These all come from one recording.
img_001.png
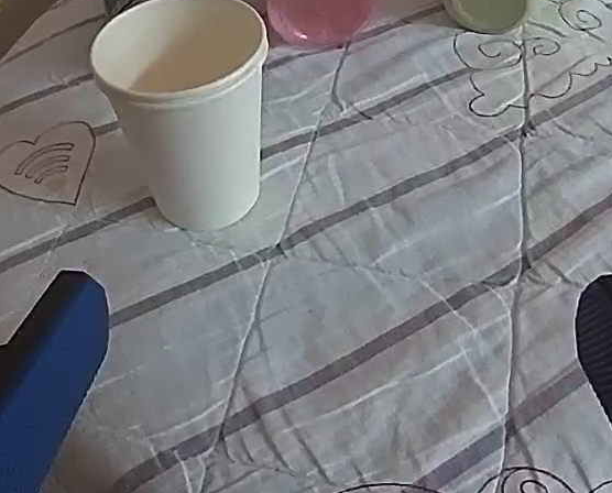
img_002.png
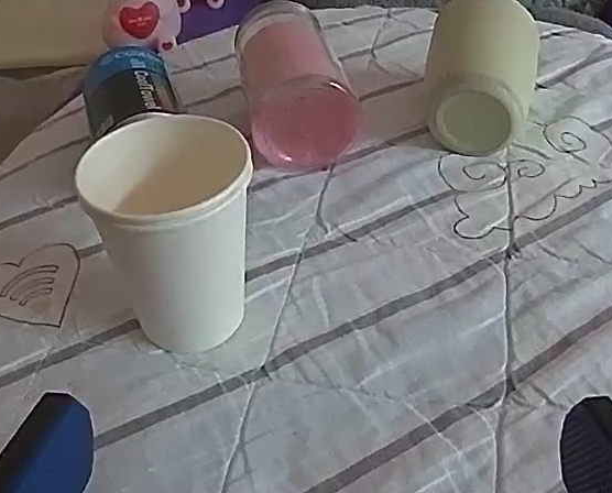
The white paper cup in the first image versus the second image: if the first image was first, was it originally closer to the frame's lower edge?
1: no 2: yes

1

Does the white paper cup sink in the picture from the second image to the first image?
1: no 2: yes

1

